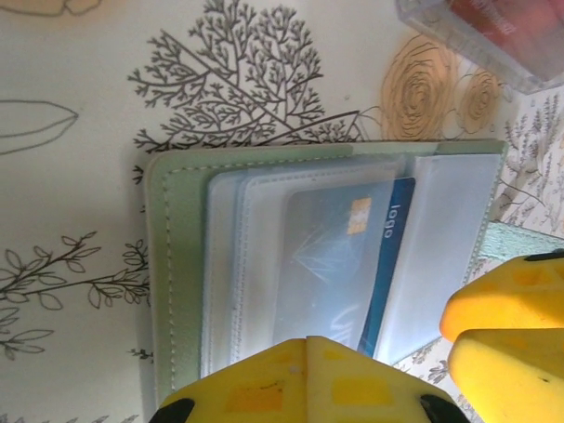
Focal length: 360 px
Q: keeping the gripper still, which horizontal direction in the frame should the blue credit card seen at (403, 188) go to line up with it?
A: left
Q: Is the gripper on the left-hand side of the pale green card holder seen at (178, 177)? (Y/N)
A: N
Q: Should the gripper move down or up in the image to line up with the blue credit card seen at (403, 188)?
A: up
Q: If the blue credit card seen at (403, 188) stays put, does the pale green card holder seen at (178, 177) need a nudge closer to the camera or farther from the camera to meet it?
A: farther
